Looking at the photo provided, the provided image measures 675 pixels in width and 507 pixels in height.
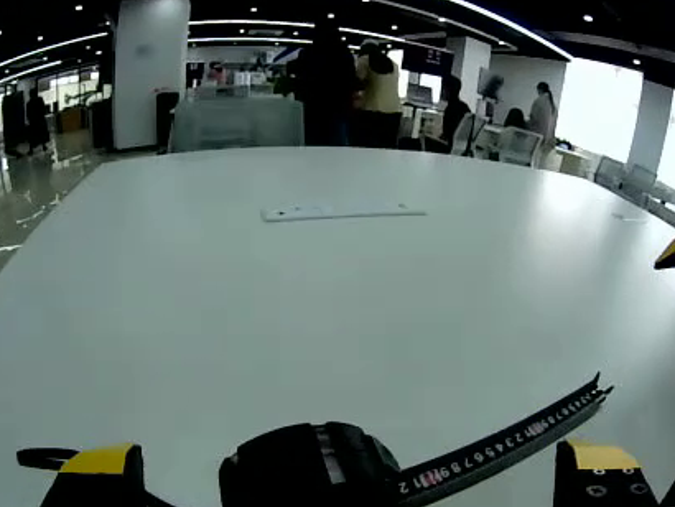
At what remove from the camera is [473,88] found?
588.8 centimetres

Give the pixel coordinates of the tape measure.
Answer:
(311,493)

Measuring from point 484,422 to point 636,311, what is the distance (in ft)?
1.132

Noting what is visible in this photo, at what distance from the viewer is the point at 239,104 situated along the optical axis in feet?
3.764

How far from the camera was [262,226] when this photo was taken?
0.495m

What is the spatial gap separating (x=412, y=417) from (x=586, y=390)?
169 millimetres

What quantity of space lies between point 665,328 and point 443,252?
363 millimetres

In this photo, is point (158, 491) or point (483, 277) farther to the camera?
point (483, 277)

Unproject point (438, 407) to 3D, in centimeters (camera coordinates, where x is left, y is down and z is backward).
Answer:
(-7.5, 11.6, -23.7)

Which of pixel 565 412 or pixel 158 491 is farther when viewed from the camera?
pixel 565 412

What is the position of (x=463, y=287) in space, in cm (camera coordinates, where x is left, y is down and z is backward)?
(-14.6, 3.9, -38.8)

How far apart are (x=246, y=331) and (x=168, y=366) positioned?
78 millimetres

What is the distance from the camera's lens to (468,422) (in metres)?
0.225

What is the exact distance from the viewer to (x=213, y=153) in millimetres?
890

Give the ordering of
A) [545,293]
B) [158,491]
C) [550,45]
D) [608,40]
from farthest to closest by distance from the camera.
[550,45] > [608,40] > [545,293] > [158,491]

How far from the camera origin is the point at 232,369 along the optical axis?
26.1 cm

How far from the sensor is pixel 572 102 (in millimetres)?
4883

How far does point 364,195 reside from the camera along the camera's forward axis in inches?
25.23
